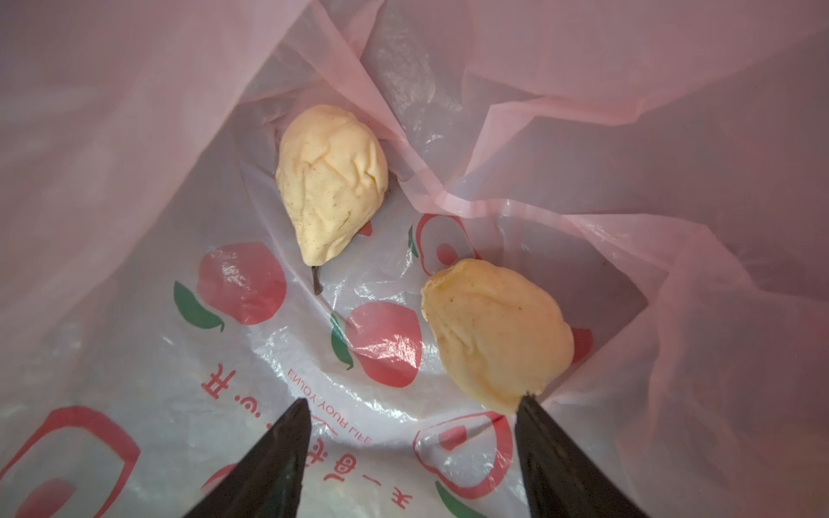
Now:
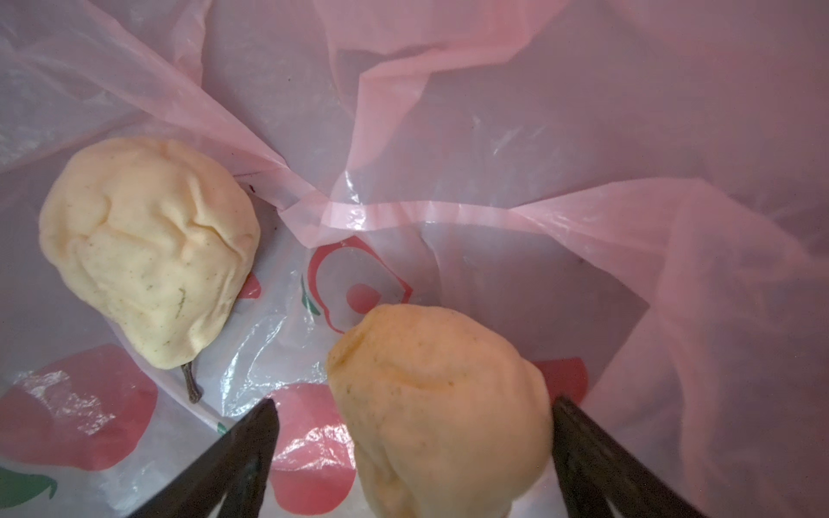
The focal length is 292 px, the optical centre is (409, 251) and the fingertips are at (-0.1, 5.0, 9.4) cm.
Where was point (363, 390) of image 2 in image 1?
[464, 300]
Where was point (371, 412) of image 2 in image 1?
[469, 312]
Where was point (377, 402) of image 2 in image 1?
[474, 308]
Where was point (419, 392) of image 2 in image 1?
[501, 307]
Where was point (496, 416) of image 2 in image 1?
[546, 329]
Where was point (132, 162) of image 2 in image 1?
[345, 124]
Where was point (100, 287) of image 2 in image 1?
[307, 197]
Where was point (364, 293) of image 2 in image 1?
[448, 252]
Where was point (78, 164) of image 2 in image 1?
[313, 118]
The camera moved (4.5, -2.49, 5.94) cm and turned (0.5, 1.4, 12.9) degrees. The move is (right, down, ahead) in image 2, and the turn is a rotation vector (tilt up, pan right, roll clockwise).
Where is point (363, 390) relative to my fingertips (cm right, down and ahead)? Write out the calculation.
Match in image 1: (464, 300)
Lens distortion: small
With the camera's turn undone = (464, 300) rotated by (-0.5, -1.4, -12.9) degrees = (467, 290)
Disparity in x = 467 - 363 = 104 px
Pixels from centre = 467 - 409 = 58 px
Depth = (focal length * move right - pixels from centre * move ahead) / disparity = (292 * 4.5 - 58 * 5.94) / 104 = (1314 - 344.52) / 104 = 969.48 / 104 = 9.3 cm
Right of the camera ≈ -1.5 cm
Down from the camera ≈ 4.1 cm
Offset = (right, down, depth) - fingertips = (-1.5, 4.1, 9.3) - (-0.1, 5.0, 9.4) = (-1.4, -0.9, -0.1) cm
If I closed now, would that point be between the fingertips? yes
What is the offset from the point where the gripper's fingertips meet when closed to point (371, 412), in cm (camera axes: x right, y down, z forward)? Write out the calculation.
Match in image 1: (469, 312)
Lens distortion: small
With the camera's turn undone = (469, 312) rotated by (-0.5, -1.4, -12.9) degrees = (474, 300)
Disparity in y = 300 - 412 = -112 px
Pixels from centre = 300 - 251 = 49 px
Depth = (focal length * move down - pixels from centre * move ahead) / disparity = (292 * (-2.49) - 49 * 5.94) / (-112) = (-727.08 - 291.06) / (-112) = -1018.14 / (-112) = 9.1 cm
Right of the camera ≈ -1.2 cm
Down from the camera ≈ 4.7 cm
Offset = (right, down, depth) - fingertips = (-1.2, 4.7, 9.1) - (-0.1, 5.0, 9.4) = (-1.1, -0.3, -0.3) cm
If I closed now, would that point be between the fingertips? yes
